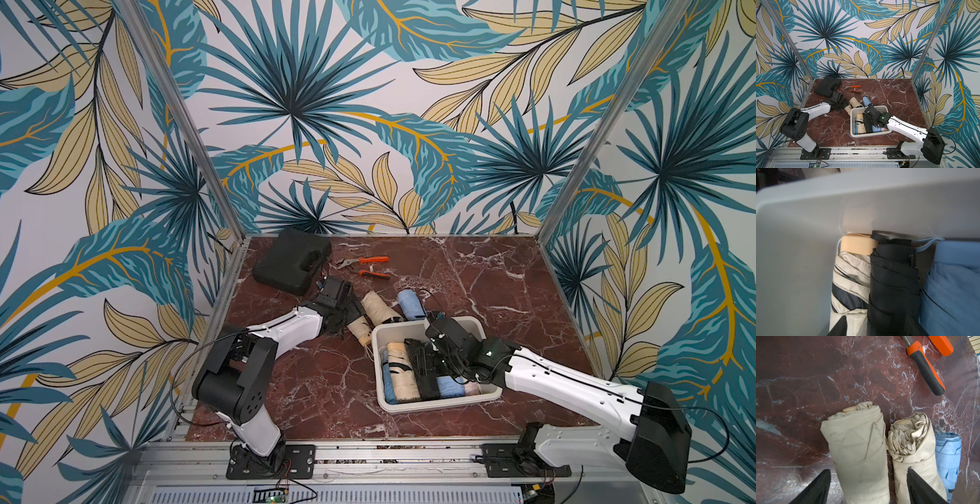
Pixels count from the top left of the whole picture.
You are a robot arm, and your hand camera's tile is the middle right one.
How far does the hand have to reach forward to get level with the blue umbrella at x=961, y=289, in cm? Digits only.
1.6
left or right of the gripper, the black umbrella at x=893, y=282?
right
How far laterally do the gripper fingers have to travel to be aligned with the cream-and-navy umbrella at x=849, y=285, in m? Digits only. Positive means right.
-0.035
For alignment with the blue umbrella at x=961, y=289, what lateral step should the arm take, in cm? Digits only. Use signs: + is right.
8.0
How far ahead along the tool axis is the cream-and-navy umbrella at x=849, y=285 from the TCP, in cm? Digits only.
4.3
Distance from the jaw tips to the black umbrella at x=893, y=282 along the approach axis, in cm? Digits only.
2.1
